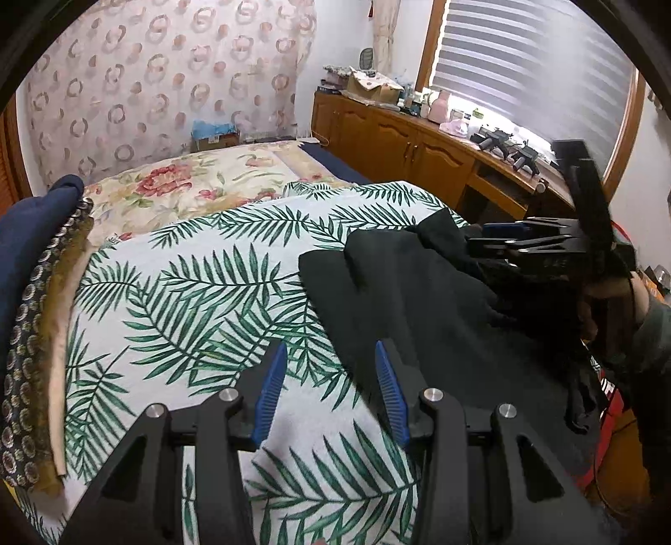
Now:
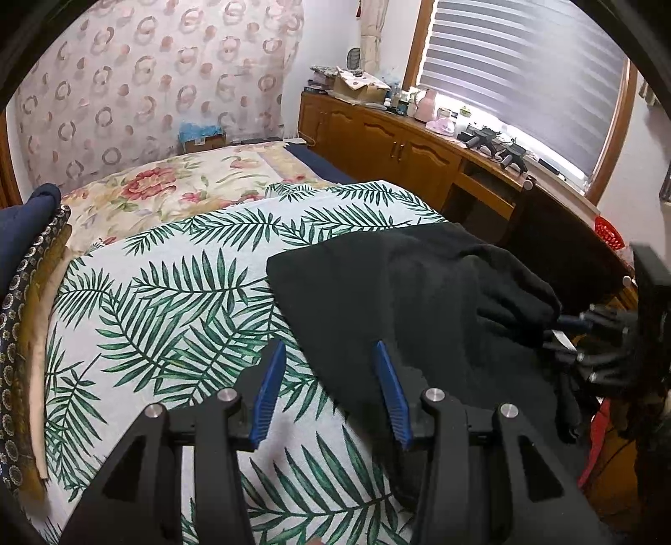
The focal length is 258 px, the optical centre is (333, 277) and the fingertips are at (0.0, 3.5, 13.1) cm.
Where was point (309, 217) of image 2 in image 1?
[336, 215]
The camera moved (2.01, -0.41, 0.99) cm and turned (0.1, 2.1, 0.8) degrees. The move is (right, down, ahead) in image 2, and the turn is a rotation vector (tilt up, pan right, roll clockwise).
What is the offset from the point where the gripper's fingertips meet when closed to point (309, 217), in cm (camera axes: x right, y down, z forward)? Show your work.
Match in image 1: (336, 215)
Lens distortion: small
With the camera's turn undone = (336, 215) rotated by (-0.1, -2.1, -0.8) degrees = (326, 215)
Shift in x = 326 - 309 = 17 px
Pixels from centre = 326 - 333 = -7 px
Depth = (focal length * move right - pixels from centre * move ahead) / shift = (258 * 2.01 - (-7) * 0.99) / 17 = (518.58 - (-6.93)) / 17 = 525.51 / 17 = 30.9 cm
Right of the camera ≈ -2.9 cm
Down from the camera ≈ -7.4 cm
Offset = (right, down, depth) - fingertips = (-2.9, -7.4, 30.9) - (0.0, 3.5, 13.1) = (-2.9, -10.9, 17.8) cm
Between the fingers? no
